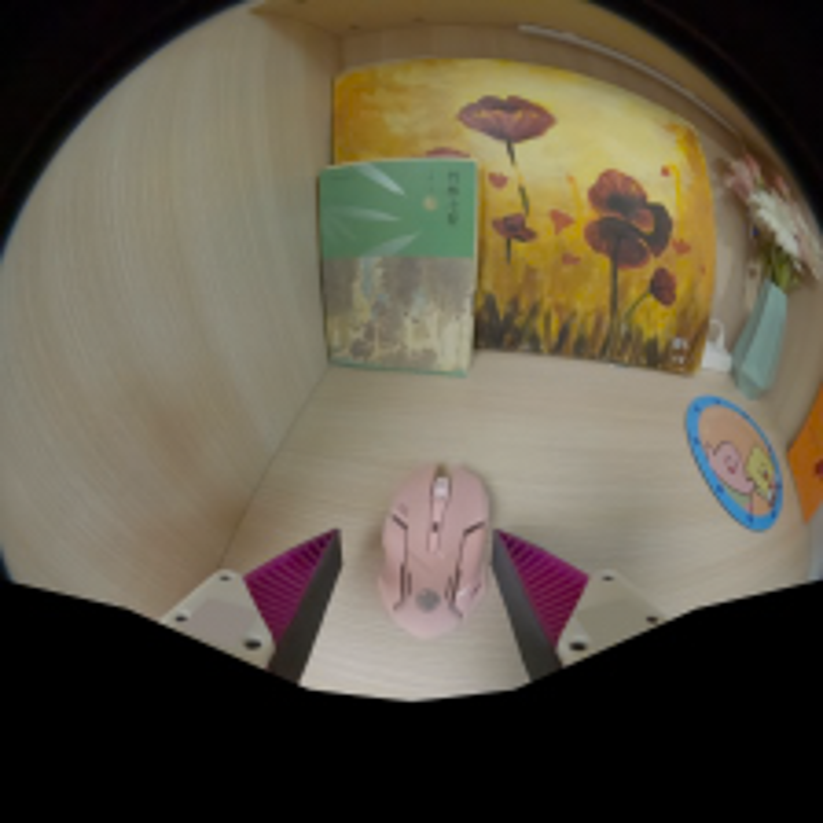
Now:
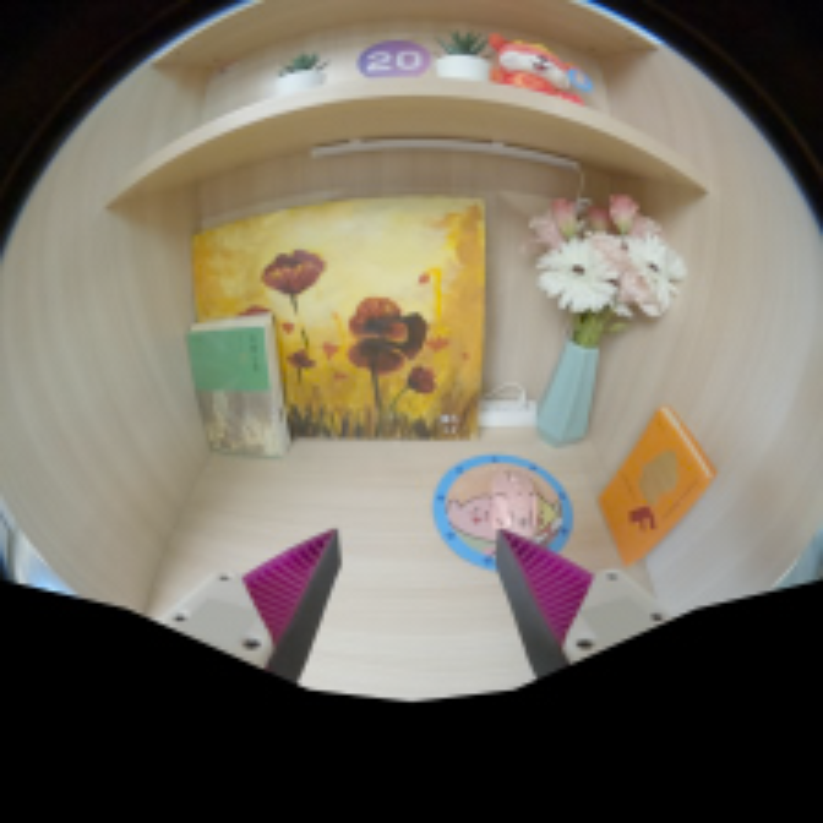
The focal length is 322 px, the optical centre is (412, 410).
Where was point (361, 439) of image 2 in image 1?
[580, 358]
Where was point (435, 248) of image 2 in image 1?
[669, 147]
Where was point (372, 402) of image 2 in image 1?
[607, 304]
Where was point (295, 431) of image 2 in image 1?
[482, 339]
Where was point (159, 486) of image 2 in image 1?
[239, 407]
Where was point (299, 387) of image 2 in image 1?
[505, 267]
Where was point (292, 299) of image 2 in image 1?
[508, 146]
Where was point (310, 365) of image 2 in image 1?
[528, 237]
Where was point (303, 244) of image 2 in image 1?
[521, 92]
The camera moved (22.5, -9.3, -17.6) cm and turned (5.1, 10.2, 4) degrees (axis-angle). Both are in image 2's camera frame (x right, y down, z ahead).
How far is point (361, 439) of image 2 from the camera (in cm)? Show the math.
Same point in image 1: (580, 358)
Lens distortion: too large to triangulate
Depth by eye ≈ 56.4 cm
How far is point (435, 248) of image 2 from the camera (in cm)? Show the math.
Same point in image 1: (669, 147)
Lens distortion: too large to triangulate
Depth by eye ≈ 41.8 cm
